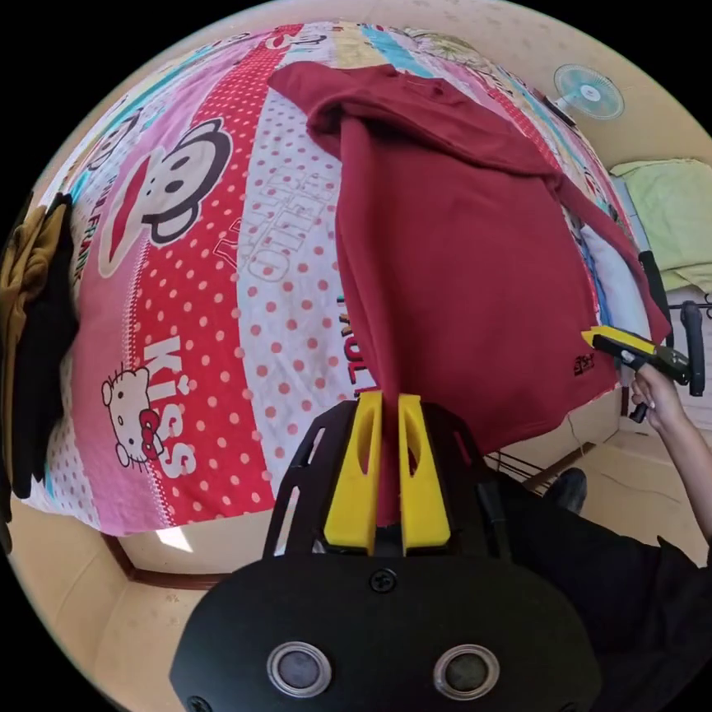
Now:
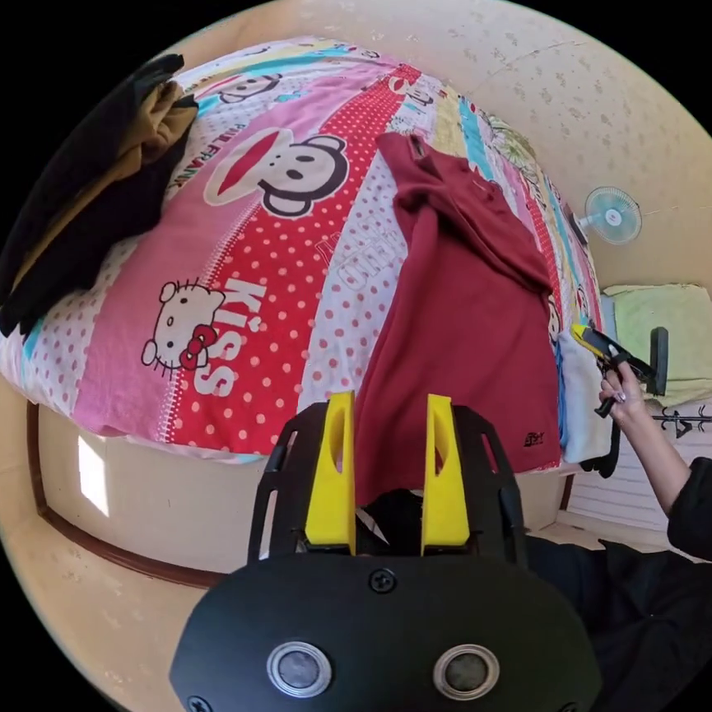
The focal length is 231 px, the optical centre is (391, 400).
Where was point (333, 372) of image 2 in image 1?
[288, 399]
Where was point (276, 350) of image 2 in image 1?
[216, 403]
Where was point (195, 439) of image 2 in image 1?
[191, 518]
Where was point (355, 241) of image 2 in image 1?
[262, 216]
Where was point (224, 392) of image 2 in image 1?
[190, 467]
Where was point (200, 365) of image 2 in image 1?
[159, 451]
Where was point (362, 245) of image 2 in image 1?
[272, 216]
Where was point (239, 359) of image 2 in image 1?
[186, 430]
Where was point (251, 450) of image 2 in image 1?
[240, 512]
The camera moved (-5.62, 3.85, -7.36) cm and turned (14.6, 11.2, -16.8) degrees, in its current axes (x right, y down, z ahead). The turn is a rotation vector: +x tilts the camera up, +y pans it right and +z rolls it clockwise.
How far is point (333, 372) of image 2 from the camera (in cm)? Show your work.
In image 1: (288, 399)
Lens distortion: small
With the camera's turn undone = (288, 399) rotated by (-14.6, -11.2, 16.8) degrees = (222, 420)
Shift in x = 222 - 333 = -111 px
Pixels from centre = 222 - 391 = -169 px
Depth = (focal length * move right - pixels from centre * move ahead) / shift = (231 * (-5.62) - (-169) * (-7.36)) / (-111) = (-1298.22 - 1243.84) / (-111) = -2542.06 / (-111) = 22.9 cm
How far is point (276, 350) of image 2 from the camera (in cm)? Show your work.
In image 1: (216, 403)
Lens distortion: too large to triangulate
Depth ~ 19.3 cm
